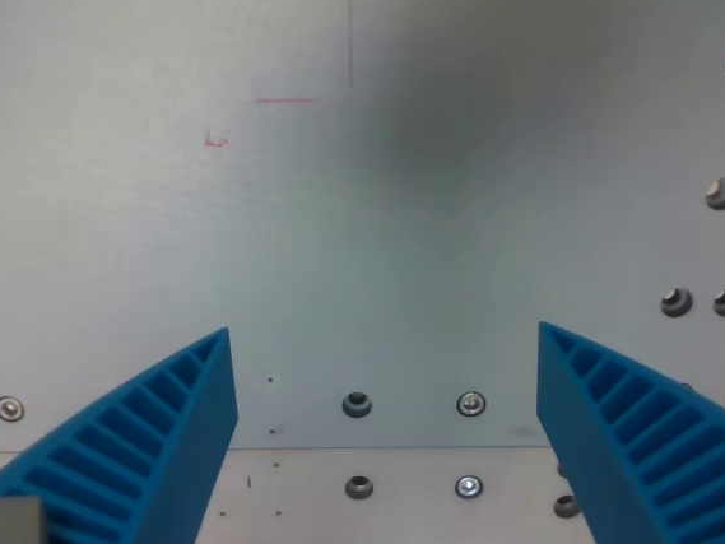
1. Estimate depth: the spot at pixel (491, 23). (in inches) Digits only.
15.4
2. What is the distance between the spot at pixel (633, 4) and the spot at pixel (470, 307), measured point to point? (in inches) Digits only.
7.1
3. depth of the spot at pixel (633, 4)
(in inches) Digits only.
15.3
